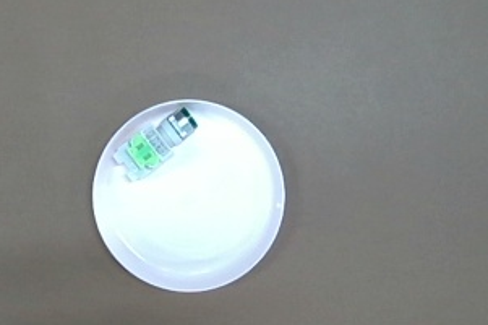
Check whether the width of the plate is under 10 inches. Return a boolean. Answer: True
